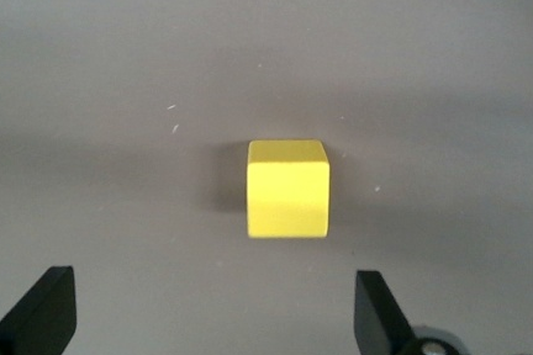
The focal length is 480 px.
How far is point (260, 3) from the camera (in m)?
0.311
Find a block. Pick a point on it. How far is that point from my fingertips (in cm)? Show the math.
Where the fingertips would meet: at (219, 281), depth ≈ 16.4 cm
Block: at (288, 189), depth ≈ 28.8 cm
Ahead = object depth - fingertip depth = 28.8 - 16.4 = 12.4 cm
Right of the fingertips ≈ 3.3 cm
Down from the fingertips ≈ -1.1 cm
Straight-line distance = √(ahead² + right² + down²) = √(12.4² + 3.3² + (-1.1)²) = 12.9 cm
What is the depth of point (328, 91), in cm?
32.4
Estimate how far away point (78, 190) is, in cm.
34.5
